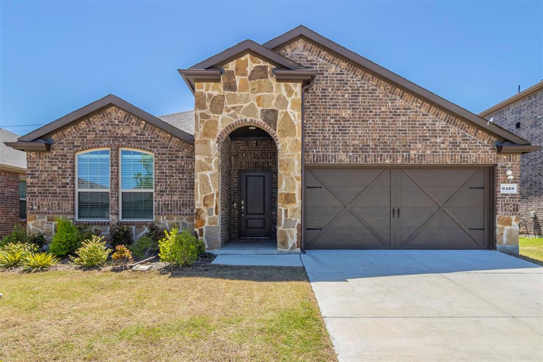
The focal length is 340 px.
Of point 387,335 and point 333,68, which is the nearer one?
point 387,335

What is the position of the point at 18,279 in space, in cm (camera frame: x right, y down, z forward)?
(-498, 194, 664)

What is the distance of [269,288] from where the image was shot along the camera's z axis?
593cm

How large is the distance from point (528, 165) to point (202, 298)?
16.2 m

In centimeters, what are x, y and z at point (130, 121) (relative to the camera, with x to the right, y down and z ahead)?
(-417, -176, 997)

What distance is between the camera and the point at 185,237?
25.5ft

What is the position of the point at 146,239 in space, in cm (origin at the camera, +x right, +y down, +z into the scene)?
(-329, 152, 886)

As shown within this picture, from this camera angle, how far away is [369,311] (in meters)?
4.93

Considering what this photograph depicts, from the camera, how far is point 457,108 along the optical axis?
9.66 m

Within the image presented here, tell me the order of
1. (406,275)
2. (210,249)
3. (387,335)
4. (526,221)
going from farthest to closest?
(526,221) → (210,249) → (406,275) → (387,335)

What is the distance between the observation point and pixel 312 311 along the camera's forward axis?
15.9 feet

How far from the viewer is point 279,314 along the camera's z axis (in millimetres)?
4719

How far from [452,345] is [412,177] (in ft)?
22.3

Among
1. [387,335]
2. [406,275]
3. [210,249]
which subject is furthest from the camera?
[210,249]

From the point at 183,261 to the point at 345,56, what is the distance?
7.15m

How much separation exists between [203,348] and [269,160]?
840 centimetres

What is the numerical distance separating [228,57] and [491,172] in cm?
830

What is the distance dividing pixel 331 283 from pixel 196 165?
4755 millimetres

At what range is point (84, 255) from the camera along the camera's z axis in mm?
7504

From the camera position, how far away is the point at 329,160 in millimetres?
9742

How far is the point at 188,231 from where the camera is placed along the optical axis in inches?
347

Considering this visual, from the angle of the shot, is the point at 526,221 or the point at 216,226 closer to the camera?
the point at 216,226

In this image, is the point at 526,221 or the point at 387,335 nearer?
the point at 387,335
